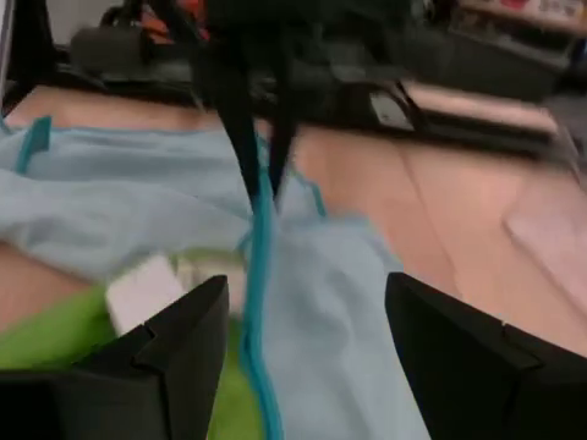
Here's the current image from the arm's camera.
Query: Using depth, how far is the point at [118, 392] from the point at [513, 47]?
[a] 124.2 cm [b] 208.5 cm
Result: [b] 208.5 cm
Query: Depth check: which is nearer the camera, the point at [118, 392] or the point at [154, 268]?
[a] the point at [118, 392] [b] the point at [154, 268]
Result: [a] the point at [118, 392]
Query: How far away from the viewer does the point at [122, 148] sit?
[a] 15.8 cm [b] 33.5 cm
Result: [b] 33.5 cm
